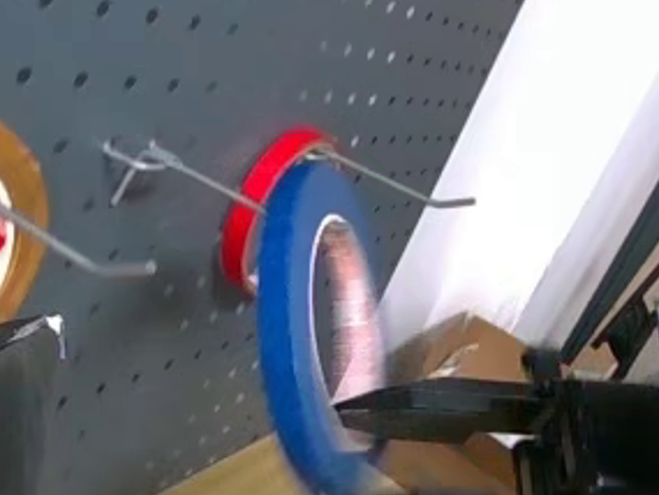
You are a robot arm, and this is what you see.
In this picture, how far from the camera is the point at [142, 292]? A rough figure will do. Answer: about 37 cm
The point at [334, 429] is it farther from camera than the point at [343, 306]? Answer: no
What depth would a depth sensor at the camera report for the point at [528, 445]? A rough figure will do. Answer: about 31 cm
